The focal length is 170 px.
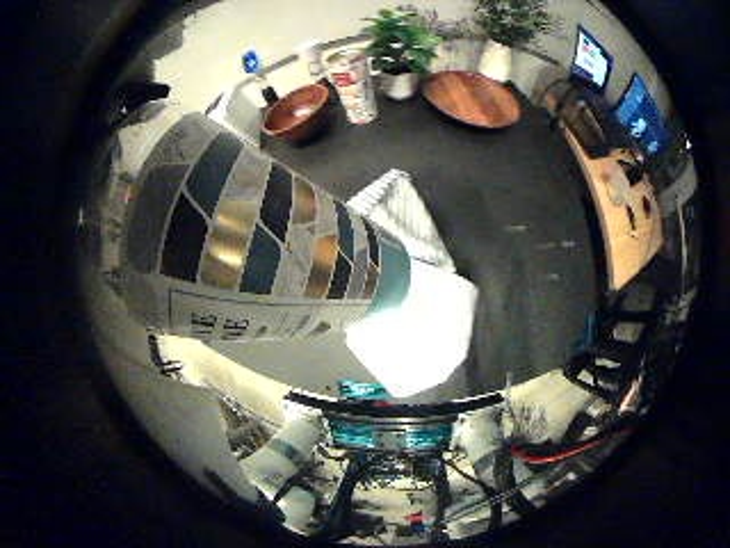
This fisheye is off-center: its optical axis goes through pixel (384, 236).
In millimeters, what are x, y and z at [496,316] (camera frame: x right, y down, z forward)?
(193, 150, 251)

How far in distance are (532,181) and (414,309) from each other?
37.8 centimetres

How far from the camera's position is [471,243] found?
0.29 metres

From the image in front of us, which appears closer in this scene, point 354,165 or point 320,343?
point 320,343

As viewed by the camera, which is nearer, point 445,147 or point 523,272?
point 523,272

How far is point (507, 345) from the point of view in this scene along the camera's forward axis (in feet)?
0.76

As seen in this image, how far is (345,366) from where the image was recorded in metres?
0.26

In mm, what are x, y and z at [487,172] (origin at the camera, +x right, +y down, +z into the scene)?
(212, -126, 321)

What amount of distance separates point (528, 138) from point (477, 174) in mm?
231

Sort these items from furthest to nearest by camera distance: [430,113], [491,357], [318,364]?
[430,113] → [318,364] → [491,357]

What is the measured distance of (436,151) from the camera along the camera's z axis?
0.34 metres

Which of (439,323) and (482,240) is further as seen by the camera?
(482,240)

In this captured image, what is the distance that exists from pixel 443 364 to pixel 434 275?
6.08 inches

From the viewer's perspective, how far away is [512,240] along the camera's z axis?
28.1 cm

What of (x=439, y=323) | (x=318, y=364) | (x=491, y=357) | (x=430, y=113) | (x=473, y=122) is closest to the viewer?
(x=439, y=323)

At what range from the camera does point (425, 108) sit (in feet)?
1.26

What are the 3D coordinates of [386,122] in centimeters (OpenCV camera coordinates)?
(-0.2, -27.4, 38.2)

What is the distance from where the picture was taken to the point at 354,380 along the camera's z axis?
0.25 m

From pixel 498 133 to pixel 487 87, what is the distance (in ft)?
0.56

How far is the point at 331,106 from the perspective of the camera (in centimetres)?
42.8

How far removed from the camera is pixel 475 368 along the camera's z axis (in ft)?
0.76

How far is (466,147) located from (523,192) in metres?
0.16

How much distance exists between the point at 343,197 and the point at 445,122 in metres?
0.31
